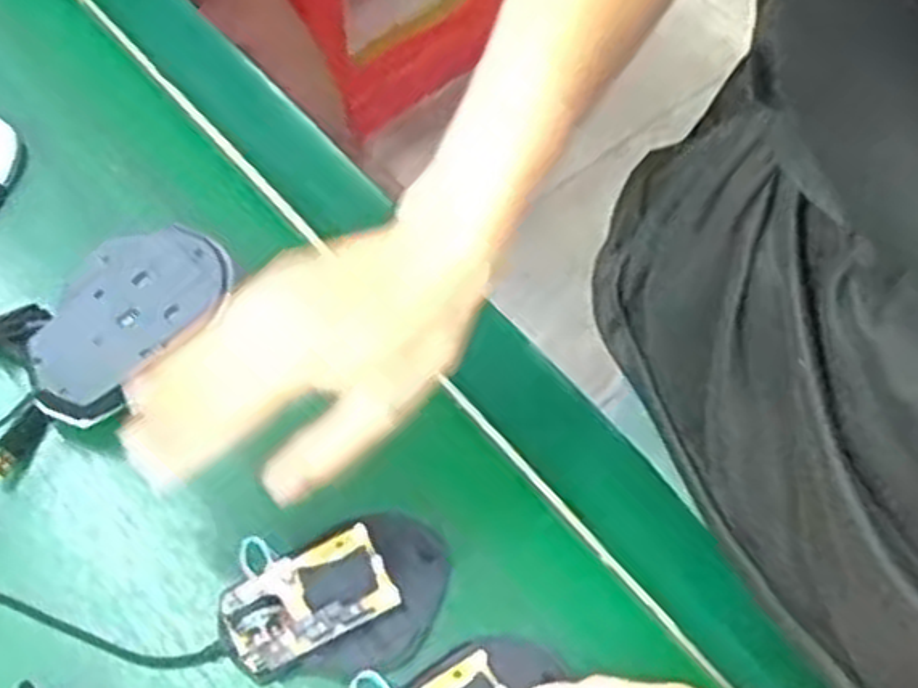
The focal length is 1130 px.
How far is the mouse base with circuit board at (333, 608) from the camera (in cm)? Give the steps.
Opposite edges: (218, 631), (450, 574)
Actual size: about 11.4 cm
Size in pixels = sqrt((450 - 218)^2 + (631 - 574)^2) = 239 px
Distance = focal length * actual size / size in pixels = 1130 * 11.4 / 239 = 53.9 cm
